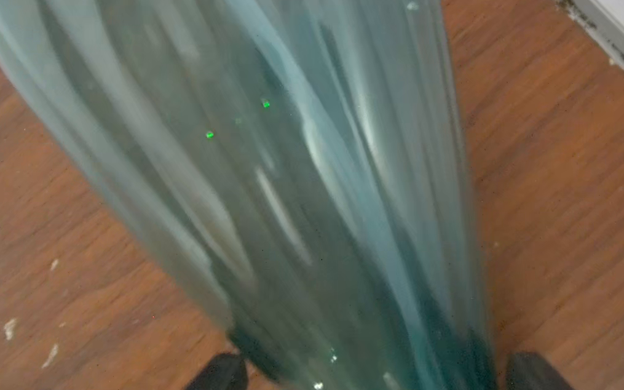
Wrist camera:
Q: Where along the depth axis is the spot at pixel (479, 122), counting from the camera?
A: 12.0 cm
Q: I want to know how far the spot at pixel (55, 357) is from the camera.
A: 16.2 cm
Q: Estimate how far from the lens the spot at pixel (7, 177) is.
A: 17.6 cm
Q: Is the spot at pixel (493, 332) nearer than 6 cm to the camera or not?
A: Nope
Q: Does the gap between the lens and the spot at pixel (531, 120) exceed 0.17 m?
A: Nope
